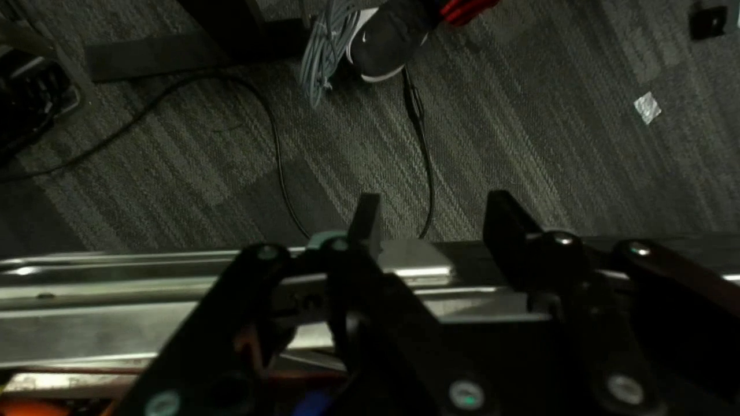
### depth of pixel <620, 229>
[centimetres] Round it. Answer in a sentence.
Seen from the camera, pixel <620, 229> lies at a depth of 121 centimetres.

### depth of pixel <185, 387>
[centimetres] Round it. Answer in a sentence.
Seen from the camera, pixel <185, 387> lies at a depth of 8 centimetres.

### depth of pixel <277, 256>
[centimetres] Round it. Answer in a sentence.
Seen from the camera, pixel <277, 256> lies at a depth of 12 centimetres.

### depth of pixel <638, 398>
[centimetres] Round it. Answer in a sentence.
Seen from the camera, pixel <638, 398> lies at a depth of 7 centimetres.

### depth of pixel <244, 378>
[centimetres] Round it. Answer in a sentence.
Seen from the camera, pixel <244, 378> lies at a depth of 8 centimetres.

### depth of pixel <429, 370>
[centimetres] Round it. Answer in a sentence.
Seen from the camera, pixel <429, 370> lies at a depth of 7 centimetres.

